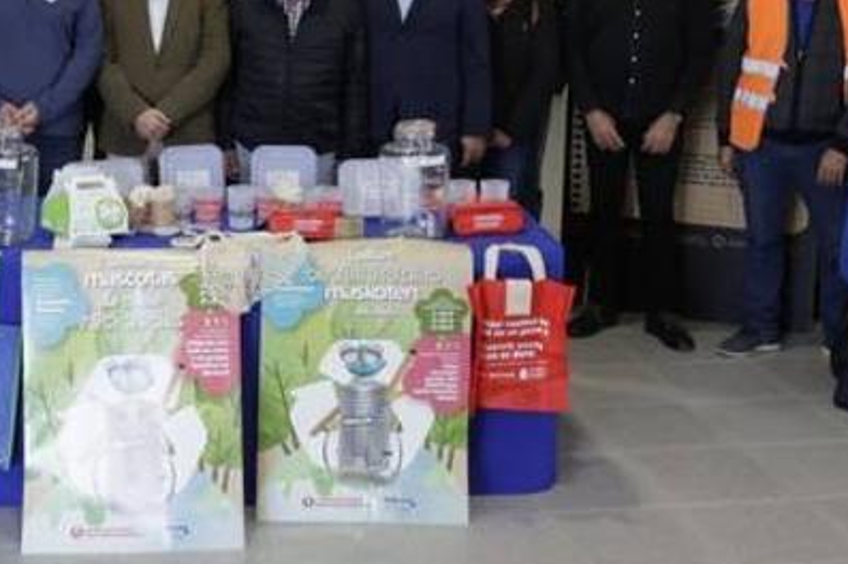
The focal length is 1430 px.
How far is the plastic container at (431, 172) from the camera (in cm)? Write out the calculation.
Edges: (404, 120), (439, 236)
Actual size ~ 30.5 cm
Size in the image = sqrt((439 - 404)**2 + (236 - 120)**2) = 121 px
Distance from the camera = focal length * actual size / size in the image = 1430 * 30.5 / 121 = 360.5 cm
